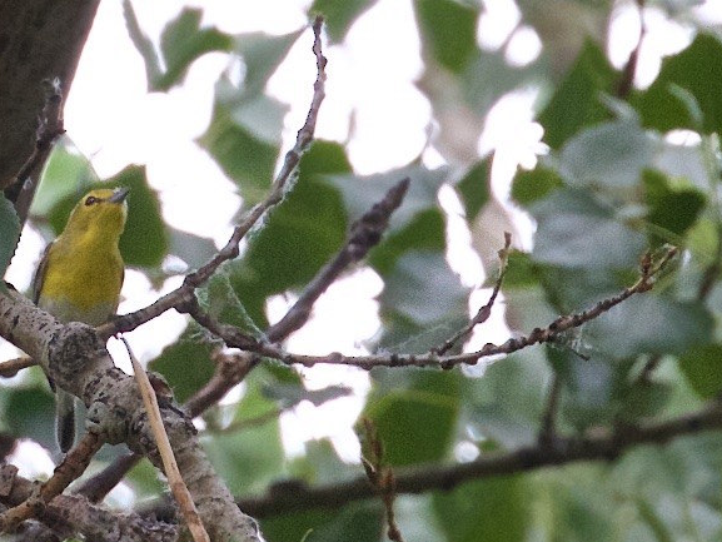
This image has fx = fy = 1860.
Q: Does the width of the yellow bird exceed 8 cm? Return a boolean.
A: False
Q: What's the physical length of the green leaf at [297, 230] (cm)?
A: 8.3 cm.
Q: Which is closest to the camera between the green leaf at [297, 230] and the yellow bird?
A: The green leaf.
